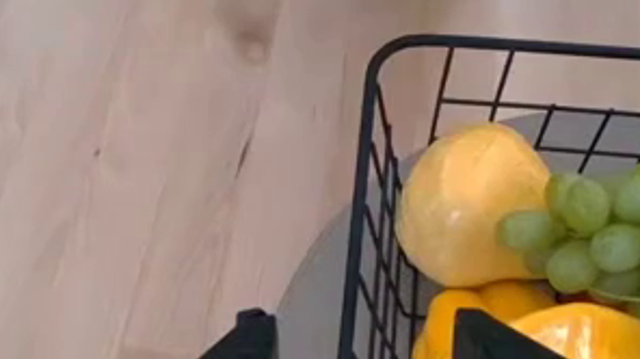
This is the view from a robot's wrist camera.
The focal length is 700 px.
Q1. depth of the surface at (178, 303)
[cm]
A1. 37.3 cm

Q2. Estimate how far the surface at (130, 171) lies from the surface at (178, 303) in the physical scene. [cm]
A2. 9.0 cm

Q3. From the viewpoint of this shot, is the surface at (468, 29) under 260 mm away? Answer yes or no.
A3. No

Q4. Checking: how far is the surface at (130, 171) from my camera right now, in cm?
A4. 41.4 cm

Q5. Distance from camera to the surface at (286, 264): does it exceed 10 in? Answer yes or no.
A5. Yes

